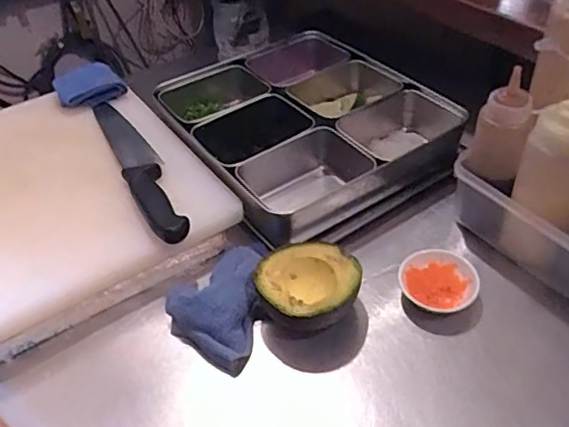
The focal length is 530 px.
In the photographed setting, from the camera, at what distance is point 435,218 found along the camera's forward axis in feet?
1.991

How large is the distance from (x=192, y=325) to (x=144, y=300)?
79 millimetres

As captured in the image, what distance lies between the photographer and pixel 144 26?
1.246 meters

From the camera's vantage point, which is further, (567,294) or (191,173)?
(191,173)

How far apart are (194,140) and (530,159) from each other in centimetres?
37.0

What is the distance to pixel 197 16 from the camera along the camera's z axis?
1265 millimetres

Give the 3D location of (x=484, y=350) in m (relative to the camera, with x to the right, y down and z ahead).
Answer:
(0.183, 0.125, 0.490)

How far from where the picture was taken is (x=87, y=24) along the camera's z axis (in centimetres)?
121.0

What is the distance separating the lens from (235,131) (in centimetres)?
70.6

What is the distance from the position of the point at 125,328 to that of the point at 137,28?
3.018 ft

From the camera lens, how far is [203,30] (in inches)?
50.09

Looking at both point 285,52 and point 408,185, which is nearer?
point 408,185

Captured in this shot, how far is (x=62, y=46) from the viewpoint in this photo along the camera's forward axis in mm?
1217

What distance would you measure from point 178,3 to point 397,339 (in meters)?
1.052

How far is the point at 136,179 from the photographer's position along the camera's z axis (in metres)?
0.573

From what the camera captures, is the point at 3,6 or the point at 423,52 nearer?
the point at 423,52

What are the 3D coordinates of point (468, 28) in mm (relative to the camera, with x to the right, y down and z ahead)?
(216, -218, 625)

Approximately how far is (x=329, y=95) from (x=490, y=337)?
0.403 meters

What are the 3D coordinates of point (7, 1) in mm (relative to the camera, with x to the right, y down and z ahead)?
(-551, -421, 1062)

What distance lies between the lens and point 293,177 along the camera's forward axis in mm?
657

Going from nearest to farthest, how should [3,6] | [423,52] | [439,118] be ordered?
[439,118], [423,52], [3,6]

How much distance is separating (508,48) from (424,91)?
104 mm

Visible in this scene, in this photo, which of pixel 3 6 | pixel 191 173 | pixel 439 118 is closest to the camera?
pixel 191 173
